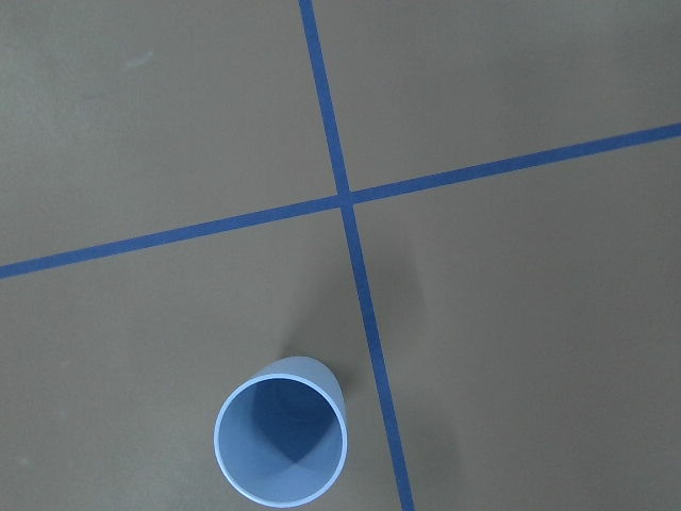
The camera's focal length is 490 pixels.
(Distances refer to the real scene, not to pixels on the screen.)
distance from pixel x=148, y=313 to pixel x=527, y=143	33.1 cm
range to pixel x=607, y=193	38.2 cm
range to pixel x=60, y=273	40.6 cm
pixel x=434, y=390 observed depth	39.3 cm
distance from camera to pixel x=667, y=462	38.5 cm
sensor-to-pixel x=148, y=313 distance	40.4 cm
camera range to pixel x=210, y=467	40.4 cm
